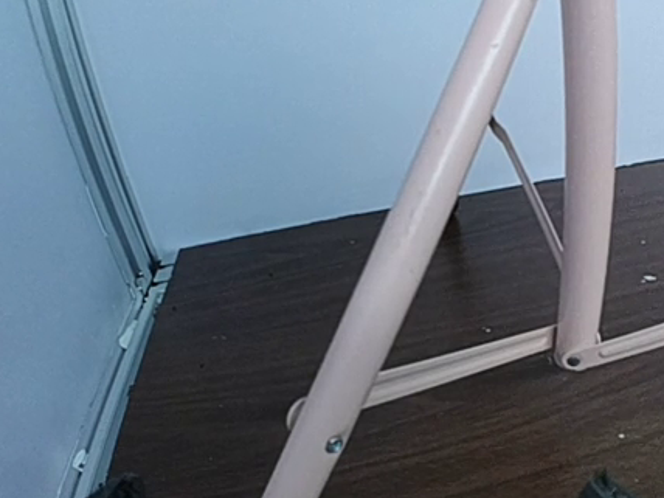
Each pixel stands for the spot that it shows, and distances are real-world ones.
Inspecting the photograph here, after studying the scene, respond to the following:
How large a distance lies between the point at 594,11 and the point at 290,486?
0.523 ft

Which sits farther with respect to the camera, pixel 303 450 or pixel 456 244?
pixel 456 244

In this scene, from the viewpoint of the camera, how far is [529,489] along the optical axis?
8.26 inches

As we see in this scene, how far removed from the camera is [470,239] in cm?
40.3

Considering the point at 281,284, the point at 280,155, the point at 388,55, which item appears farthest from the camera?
the point at 280,155

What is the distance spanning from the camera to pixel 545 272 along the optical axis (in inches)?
13.59

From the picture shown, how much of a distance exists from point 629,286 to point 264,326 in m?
0.25

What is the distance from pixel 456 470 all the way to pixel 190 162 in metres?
0.36

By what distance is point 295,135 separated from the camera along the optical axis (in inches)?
18.00

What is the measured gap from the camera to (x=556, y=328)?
210 mm

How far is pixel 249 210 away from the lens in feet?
1.61

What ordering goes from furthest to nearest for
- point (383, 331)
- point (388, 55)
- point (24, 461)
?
point (388, 55) > point (24, 461) > point (383, 331)

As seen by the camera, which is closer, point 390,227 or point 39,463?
point 390,227

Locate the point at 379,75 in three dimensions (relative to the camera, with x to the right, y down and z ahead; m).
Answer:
(0.040, -0.150, 0.432)

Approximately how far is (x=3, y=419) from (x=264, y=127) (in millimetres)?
316

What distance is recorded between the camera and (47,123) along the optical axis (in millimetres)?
391

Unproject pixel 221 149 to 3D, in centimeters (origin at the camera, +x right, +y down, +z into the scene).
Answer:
(-10.1, -9.0, 46.1)

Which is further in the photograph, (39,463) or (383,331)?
(39,463)

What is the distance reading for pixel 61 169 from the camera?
40.6 centimetres

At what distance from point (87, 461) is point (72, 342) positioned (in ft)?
0.34

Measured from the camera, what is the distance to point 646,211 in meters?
0.39

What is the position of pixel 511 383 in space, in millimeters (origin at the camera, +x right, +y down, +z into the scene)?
(98, 74, 268)

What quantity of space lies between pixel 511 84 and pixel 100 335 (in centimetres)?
42.8
